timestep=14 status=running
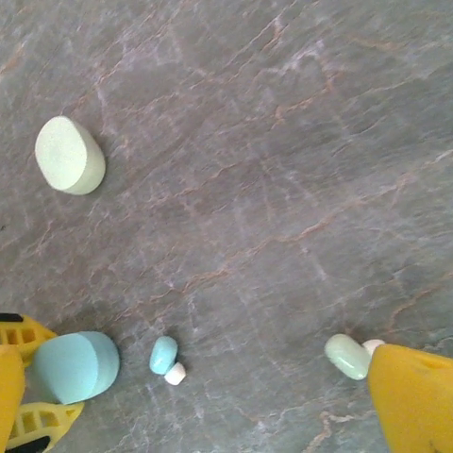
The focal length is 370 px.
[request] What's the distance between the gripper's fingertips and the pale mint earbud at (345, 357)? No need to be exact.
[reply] 102 millimeters
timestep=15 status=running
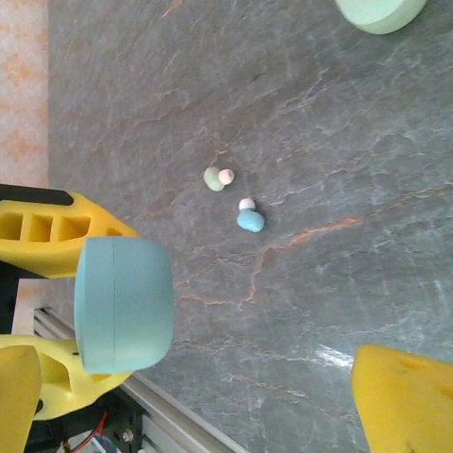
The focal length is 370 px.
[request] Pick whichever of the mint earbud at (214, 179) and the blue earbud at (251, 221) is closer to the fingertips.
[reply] The blue earbud
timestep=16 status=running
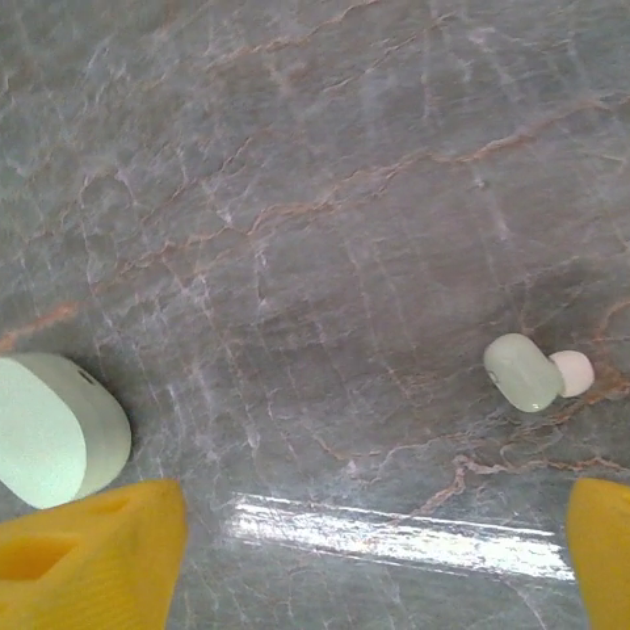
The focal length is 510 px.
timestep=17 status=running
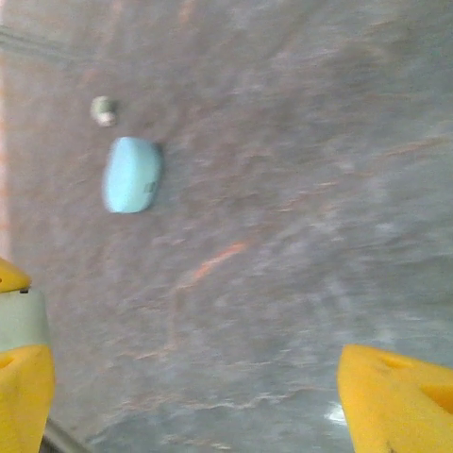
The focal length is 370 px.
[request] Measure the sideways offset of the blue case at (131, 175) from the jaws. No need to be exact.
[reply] Left: 46 millimeters
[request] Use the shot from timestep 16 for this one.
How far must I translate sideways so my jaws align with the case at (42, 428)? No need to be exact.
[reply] Left: 110 millimeters
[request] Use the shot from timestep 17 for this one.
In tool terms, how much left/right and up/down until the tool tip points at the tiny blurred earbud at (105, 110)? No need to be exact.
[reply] Left: 81 millimeters, up: 18 millimeters
